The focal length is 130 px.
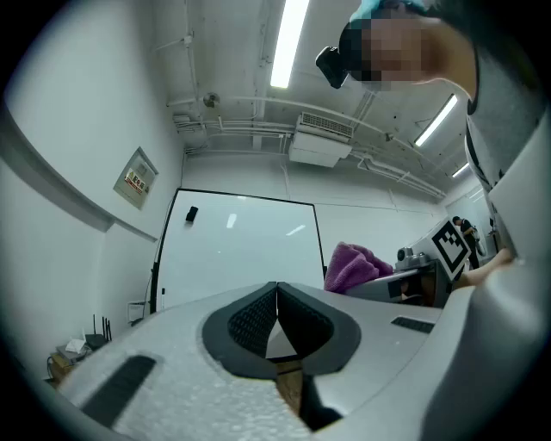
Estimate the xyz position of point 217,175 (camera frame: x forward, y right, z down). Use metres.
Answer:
(1.998, -0.938, -0.691)

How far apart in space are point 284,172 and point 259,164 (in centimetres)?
47.0

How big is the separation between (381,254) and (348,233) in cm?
77.7

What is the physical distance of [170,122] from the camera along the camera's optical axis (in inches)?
52.61

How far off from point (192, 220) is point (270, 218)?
1.888 feet

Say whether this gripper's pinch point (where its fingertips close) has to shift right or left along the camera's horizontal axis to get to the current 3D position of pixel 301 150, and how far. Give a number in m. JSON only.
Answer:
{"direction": "right", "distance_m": 0.433}

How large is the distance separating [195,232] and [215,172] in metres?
1.537

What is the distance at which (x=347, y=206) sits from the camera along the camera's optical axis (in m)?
2.131

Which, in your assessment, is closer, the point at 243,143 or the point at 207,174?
the point at 207,174

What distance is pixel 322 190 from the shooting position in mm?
2176

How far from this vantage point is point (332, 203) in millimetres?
2104

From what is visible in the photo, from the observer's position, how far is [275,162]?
2.250 metres

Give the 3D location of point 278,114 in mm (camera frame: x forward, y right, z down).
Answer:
(1854, 74, -1735)

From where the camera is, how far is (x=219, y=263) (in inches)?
30.57

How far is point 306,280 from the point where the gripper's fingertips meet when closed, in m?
0.916

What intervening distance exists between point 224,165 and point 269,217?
1604mm

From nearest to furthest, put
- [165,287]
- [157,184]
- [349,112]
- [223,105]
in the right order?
[165,287] < [157,184] < [223,105] < [349,112]

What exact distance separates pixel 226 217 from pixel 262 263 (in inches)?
16.35

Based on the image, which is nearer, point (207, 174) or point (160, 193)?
point (160, 193)

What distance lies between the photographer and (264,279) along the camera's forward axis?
0.819 meters

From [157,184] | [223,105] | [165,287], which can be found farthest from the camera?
[223,105]

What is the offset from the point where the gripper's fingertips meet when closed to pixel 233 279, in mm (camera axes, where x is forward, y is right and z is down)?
(654, -266, 347)

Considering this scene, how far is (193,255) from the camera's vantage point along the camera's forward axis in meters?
0.746

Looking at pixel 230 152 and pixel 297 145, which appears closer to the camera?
pixel 297 145

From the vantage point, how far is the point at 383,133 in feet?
5.074

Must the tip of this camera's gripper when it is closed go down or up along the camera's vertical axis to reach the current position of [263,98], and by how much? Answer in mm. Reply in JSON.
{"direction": "up", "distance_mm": 1553}

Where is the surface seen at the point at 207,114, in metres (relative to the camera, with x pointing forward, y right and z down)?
(1.537, -1.014, -1.546)
